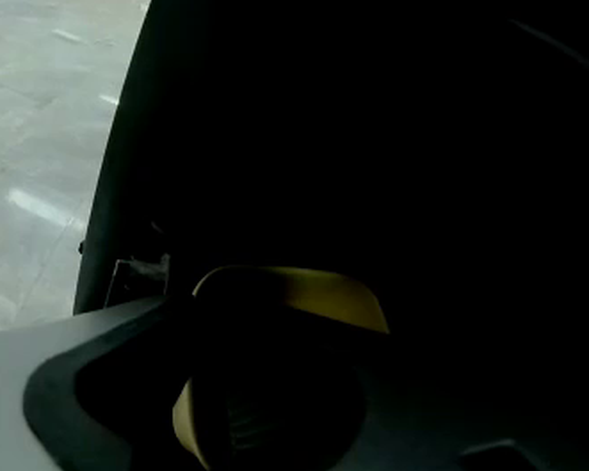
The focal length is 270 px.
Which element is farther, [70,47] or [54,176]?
[70,47]

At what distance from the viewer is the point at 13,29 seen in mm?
753

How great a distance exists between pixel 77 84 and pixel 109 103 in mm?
240

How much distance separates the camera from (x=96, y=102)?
1017 millimetres

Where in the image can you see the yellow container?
(303, 288)

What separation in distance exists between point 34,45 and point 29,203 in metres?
1.277

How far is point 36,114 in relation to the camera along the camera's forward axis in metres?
0.744

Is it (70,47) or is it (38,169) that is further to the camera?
(70,47)

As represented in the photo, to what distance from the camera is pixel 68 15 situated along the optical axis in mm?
1166

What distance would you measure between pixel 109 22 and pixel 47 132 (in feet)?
5.575

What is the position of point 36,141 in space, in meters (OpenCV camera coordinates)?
(-1.041, -0.335, 0.713)

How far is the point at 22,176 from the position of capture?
63.0 cm

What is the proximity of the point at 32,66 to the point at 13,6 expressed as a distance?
1083mm

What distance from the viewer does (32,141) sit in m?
0.700

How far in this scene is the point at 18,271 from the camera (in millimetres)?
544

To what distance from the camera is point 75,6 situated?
1.274 meters

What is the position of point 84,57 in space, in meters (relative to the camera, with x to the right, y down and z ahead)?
(-1.300, -1.103, 1.090)
